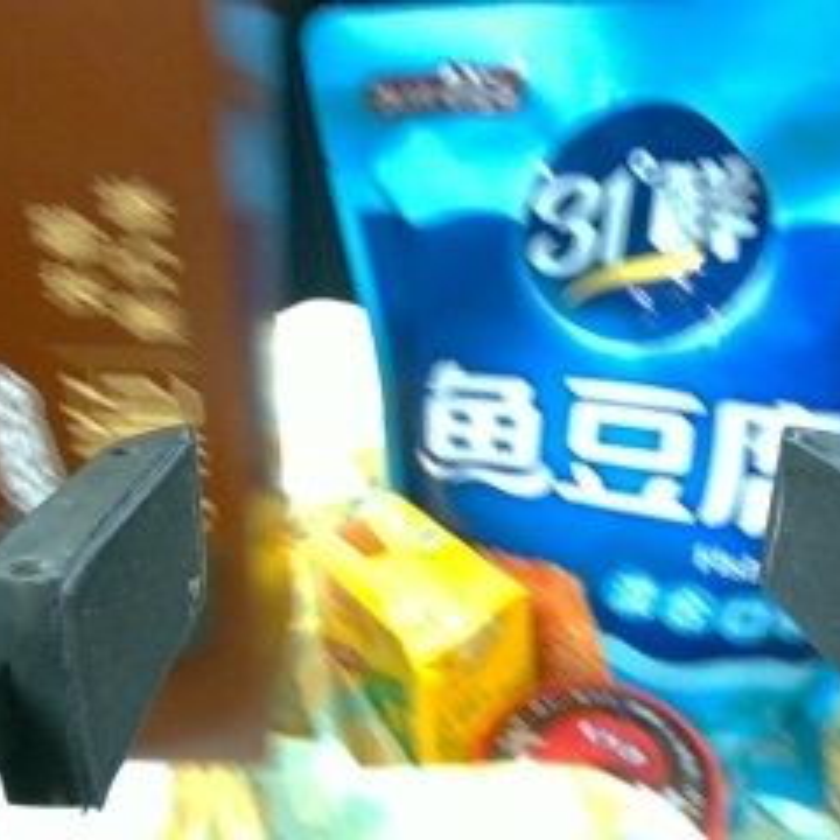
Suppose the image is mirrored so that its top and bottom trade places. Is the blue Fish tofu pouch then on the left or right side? right
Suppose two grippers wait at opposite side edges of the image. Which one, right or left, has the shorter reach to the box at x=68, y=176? left
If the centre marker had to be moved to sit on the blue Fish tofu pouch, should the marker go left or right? right
